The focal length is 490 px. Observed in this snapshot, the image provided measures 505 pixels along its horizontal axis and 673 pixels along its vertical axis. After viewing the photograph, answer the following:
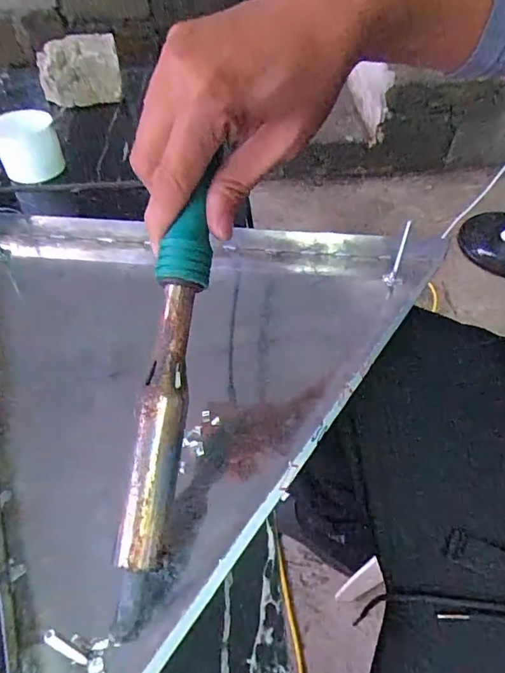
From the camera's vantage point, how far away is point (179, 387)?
26.9 cm

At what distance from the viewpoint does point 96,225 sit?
0.47m

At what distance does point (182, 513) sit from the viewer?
0.30 m

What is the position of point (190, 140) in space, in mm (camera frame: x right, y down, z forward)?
(-30, -93, 235)

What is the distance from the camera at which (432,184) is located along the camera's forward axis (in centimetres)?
163.2

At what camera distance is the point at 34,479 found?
317 millimetres

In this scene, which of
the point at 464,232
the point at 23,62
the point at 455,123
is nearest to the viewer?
the point at 464,232

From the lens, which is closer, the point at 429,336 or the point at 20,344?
the point at 20,344

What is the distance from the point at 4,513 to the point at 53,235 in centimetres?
27.5

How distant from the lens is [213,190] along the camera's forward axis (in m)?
0.27

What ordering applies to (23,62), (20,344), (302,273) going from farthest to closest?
(23,62), (302,273), (20,344)

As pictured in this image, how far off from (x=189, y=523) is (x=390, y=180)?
1.63 m

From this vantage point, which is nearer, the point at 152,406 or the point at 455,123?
the point at 152,406

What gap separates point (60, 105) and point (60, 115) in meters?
0.01

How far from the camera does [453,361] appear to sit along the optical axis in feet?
1.52

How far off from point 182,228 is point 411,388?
29.4 centimetres

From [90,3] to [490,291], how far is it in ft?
6.29

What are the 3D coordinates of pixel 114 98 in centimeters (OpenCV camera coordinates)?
(-18.5, -31.9, 66.0)

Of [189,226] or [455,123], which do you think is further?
[455,123]

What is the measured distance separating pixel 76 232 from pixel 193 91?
29.0 cm

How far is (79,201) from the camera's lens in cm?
54.0

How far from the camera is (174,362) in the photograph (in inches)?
10.34

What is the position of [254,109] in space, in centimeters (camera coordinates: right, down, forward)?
(0.1, -10.8, 23.5)
